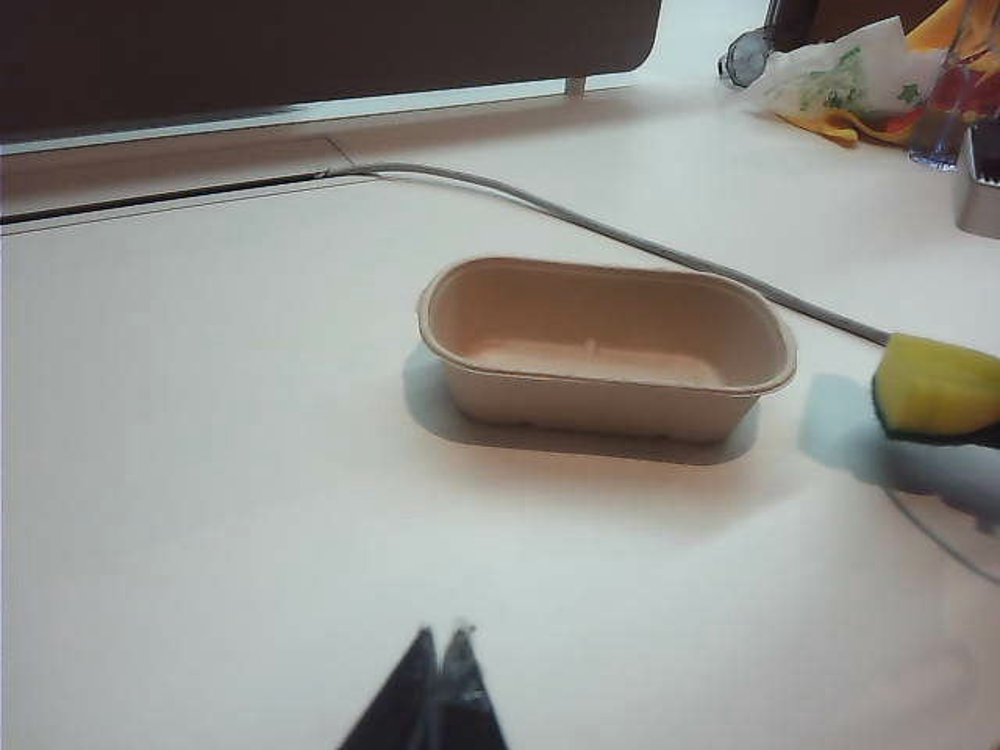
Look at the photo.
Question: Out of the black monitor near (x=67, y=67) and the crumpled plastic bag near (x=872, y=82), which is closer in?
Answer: black monitor

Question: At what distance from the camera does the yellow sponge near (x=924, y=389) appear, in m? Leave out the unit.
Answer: 0.319

